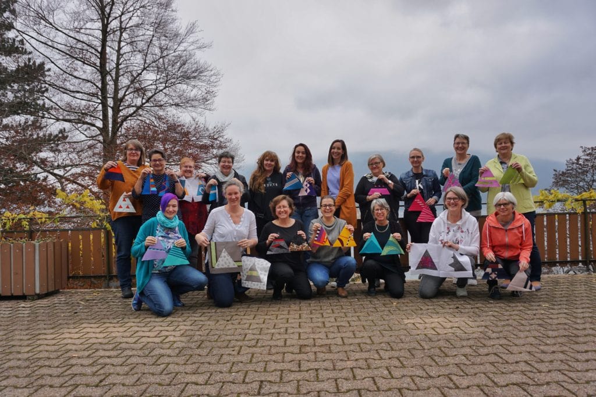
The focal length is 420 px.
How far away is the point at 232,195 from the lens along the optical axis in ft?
18.7

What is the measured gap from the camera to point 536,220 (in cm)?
809

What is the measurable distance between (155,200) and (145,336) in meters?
2.25

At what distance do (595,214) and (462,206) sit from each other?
4419mm

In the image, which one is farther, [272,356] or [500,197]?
[500,197]

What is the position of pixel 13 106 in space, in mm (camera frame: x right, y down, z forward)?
(-10356, -3371, 15391)

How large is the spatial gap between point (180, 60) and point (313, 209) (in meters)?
13.7

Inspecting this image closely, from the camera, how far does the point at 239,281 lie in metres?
5.95

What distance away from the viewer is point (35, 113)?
51.8 ft

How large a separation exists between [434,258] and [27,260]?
6.43m

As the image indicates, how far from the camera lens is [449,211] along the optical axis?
5898 mm

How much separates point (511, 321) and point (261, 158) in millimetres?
4087

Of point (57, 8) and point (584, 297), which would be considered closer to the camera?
point (584, 297)

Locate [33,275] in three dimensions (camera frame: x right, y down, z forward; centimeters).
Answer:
(-433, 127, 692)

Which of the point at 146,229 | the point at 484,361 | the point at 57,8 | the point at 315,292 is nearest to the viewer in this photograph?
the point at 484,361

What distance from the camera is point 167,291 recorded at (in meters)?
5.35

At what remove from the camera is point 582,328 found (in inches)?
165

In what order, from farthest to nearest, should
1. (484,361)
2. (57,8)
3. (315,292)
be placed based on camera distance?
(57,8)
(315,292)
(484,361)

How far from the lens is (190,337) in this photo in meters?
4.15

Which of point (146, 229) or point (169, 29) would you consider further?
point (169, 29)

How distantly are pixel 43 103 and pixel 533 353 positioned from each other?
58.4 ft

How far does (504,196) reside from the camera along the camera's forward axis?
18.4ft

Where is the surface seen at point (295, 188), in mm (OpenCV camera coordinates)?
(-31, -159, 6410)
